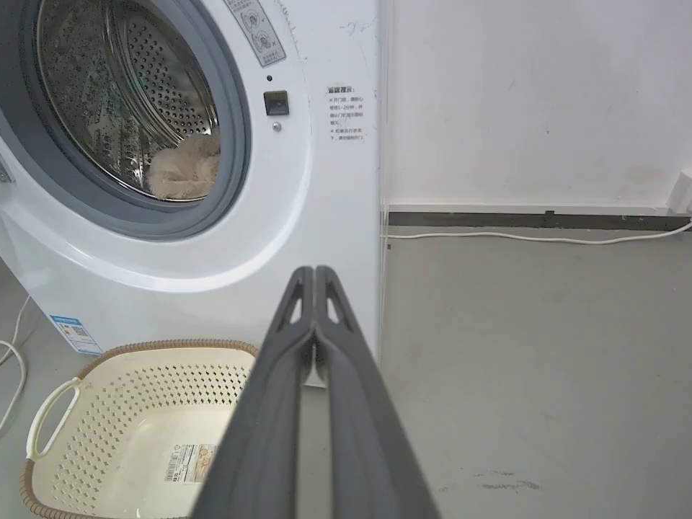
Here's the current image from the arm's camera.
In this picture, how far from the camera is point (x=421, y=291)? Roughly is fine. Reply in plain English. The camera sees point (x=421, y=291) at a depth of 796 millimeters.
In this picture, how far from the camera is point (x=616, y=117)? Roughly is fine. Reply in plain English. The camera sees point (x=616, y=117) at a depth of 765 millimeters.
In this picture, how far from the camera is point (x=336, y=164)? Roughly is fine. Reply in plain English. The camera sees point (x=336, y=164) at a depth of 335 millimeters.
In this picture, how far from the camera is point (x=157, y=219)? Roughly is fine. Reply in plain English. The camera sees point (x=157, y=219) at a depth of 455 millimeters.
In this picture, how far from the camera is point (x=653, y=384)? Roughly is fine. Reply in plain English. The camera sees point (x=653, y=384) at a depth of 606 millimeters.
